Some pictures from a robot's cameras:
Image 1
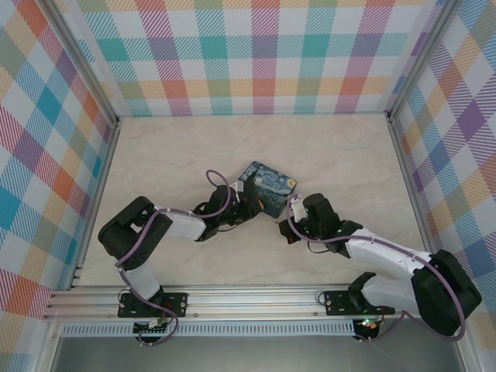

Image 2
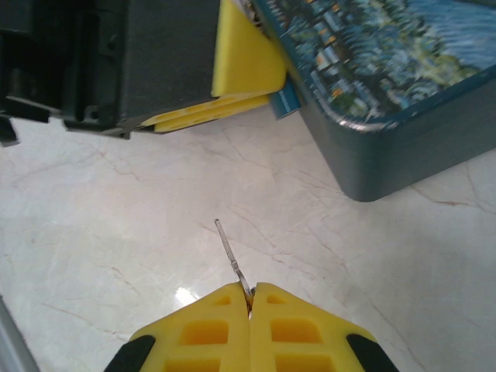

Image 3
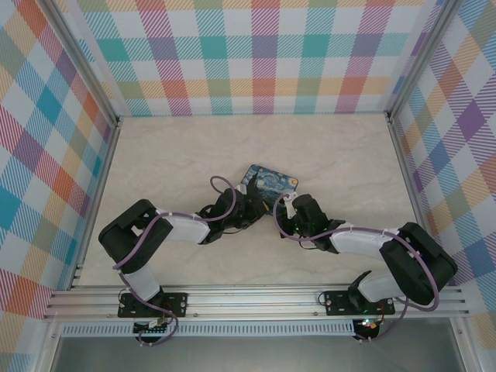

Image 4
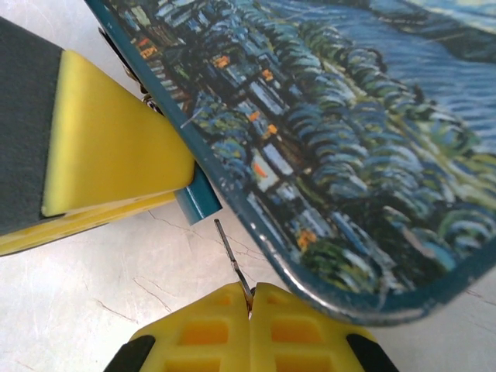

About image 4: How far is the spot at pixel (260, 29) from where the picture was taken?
~69 millimetres
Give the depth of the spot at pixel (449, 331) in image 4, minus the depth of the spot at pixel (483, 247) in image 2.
-24 millimetres
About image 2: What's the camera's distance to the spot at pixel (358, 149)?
~96 millimetres
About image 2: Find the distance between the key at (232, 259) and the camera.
~175 millimetres
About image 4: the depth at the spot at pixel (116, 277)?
~153 millimetres
